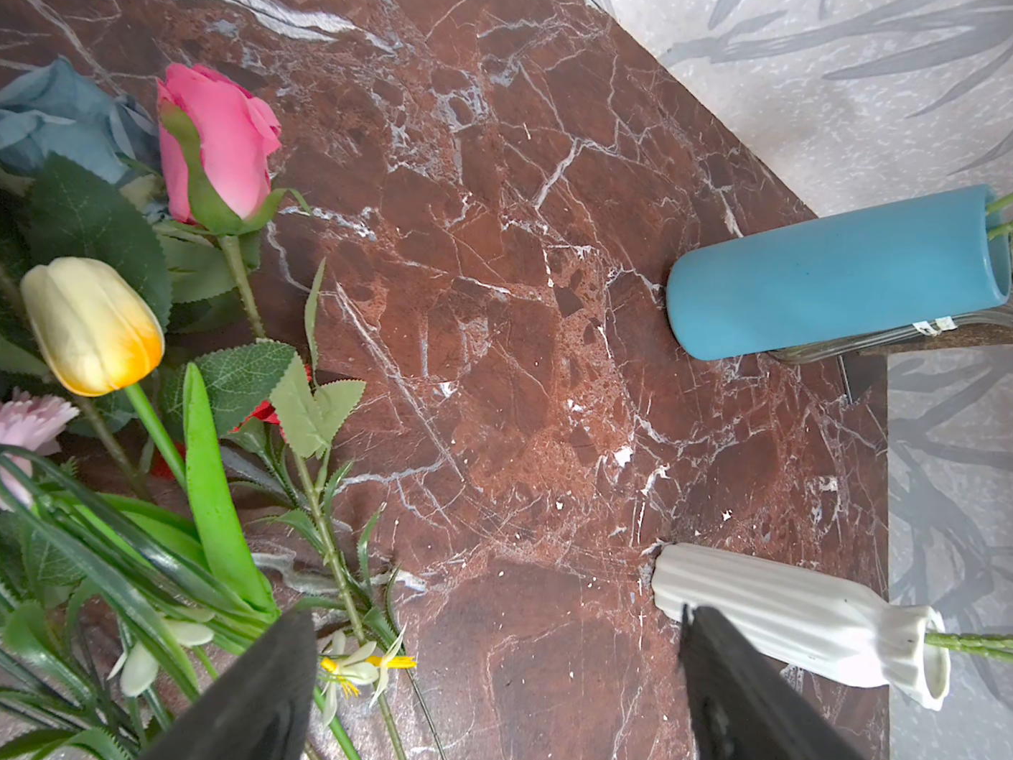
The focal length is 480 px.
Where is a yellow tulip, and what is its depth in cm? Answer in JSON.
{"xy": [93, 322], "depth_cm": 15.9}
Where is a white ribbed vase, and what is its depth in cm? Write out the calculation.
Position in the image: (811, 618)
Edge pixels: (790, 663), (819, 573)
Size in the image = sqrt((819 - 790)**2 + (663 - 573)**2) = 95 px
Physical size ~ 5.8 cm
Distance = focal length * physical size / size in the image = 480 * 5.8 / 95 = 29.3 cm
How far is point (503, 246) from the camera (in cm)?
35.7
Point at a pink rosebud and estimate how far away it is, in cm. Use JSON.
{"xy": [237, 124], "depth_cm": 18.8}
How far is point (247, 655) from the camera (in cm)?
8.0
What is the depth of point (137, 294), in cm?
17.7
